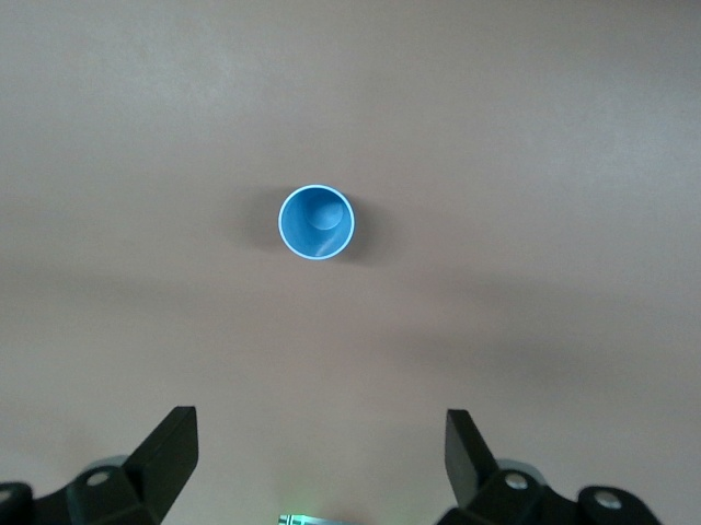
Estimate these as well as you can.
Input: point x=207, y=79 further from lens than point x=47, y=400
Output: nope
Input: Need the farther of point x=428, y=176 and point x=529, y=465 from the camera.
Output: point x=529, y=465
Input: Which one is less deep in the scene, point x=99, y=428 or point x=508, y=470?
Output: point x=508, y=470
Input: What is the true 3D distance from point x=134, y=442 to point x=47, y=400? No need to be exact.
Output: 137 millimetres
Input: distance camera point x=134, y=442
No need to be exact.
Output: 626 millimetres
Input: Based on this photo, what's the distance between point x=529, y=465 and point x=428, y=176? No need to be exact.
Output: 451 millimetres
